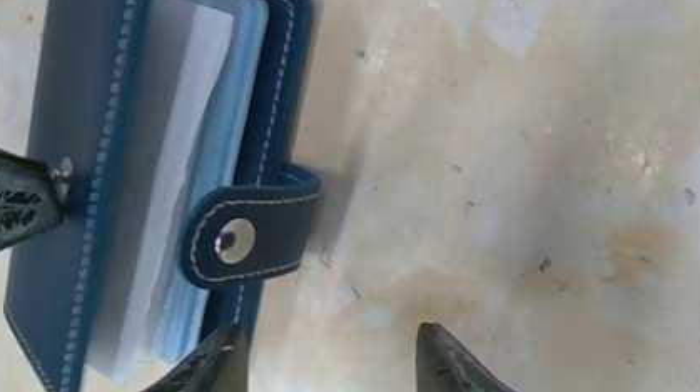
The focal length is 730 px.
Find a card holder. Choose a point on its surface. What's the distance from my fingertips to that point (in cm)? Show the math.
Where the fingertips would meet: pixel (332, 338), depth ~ 14.9 cm
Card holder: pixel (224, 232), depth ~ 14.5 cm
Ahead = object depth - fingertip depth = 14.5 - 14.9 = -0.4 cm
Right of the fingertips ~ -2.1 cm
Down from the fingertips ~ -2.2 cm
Total distance = sqrt(ahead**2 + right**2 + down**2) = sqrt((-0.4)**2 + (-2.1)**2 + (-2.2)**2) = 3.1 cm
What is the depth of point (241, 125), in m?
0.16
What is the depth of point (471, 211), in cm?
16.1
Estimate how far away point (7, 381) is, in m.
0.25
